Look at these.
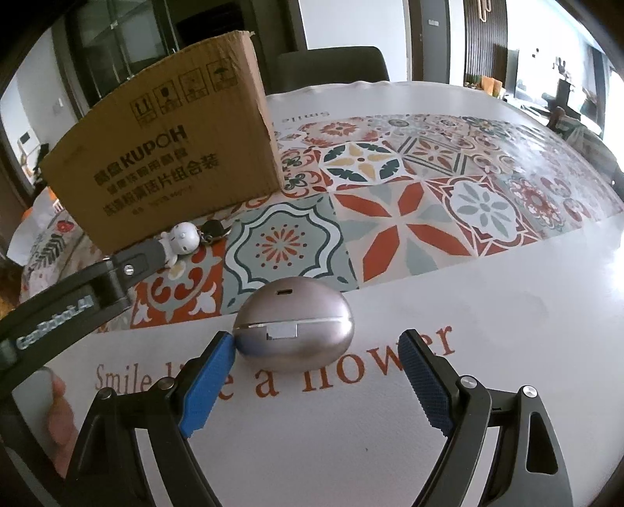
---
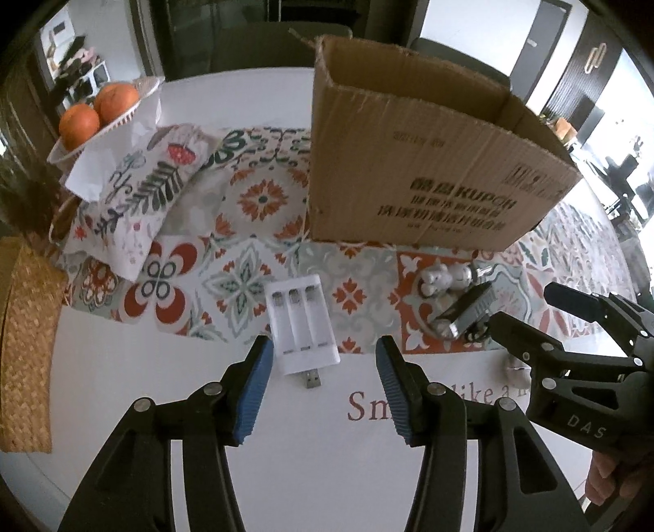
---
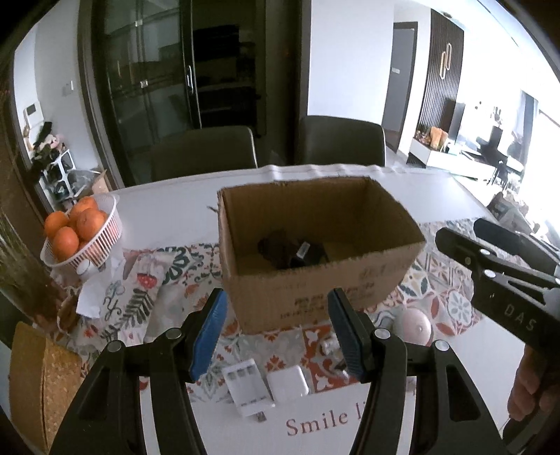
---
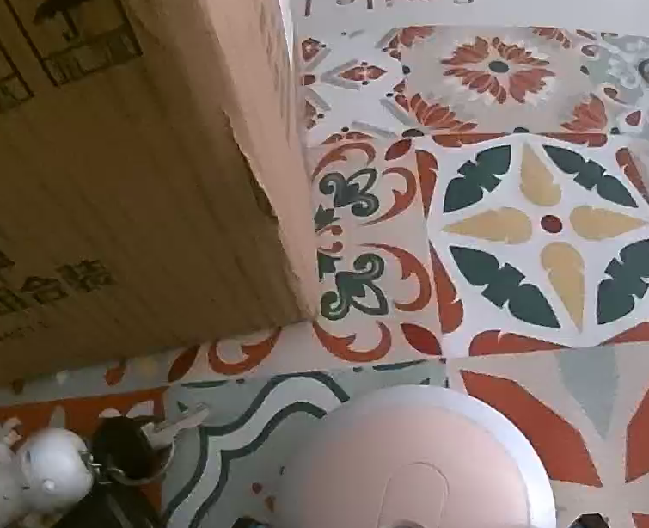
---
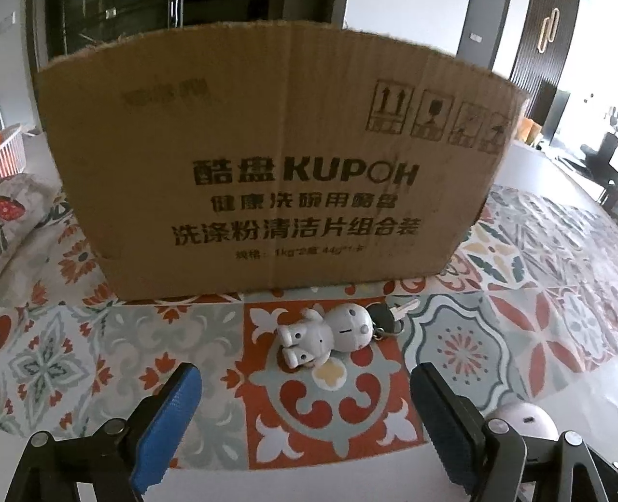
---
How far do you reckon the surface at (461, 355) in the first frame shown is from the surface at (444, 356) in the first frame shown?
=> 0.011 m
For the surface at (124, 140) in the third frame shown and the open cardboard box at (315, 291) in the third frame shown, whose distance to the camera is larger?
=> the surface at (124, 140) in the third frame shown
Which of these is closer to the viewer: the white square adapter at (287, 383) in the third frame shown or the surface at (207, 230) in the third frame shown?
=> the white square adapter at (287, 383) in the third frame shown
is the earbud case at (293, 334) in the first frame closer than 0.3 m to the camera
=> yes
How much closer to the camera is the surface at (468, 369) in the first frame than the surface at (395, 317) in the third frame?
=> 0.177 m
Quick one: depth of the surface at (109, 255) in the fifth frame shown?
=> 0.134 m
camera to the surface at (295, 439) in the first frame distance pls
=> 0.100 m
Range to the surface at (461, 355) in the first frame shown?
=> 0.112 m
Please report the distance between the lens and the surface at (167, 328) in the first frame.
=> 0.147 m
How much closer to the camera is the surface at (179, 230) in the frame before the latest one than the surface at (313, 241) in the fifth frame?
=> 0.041 m
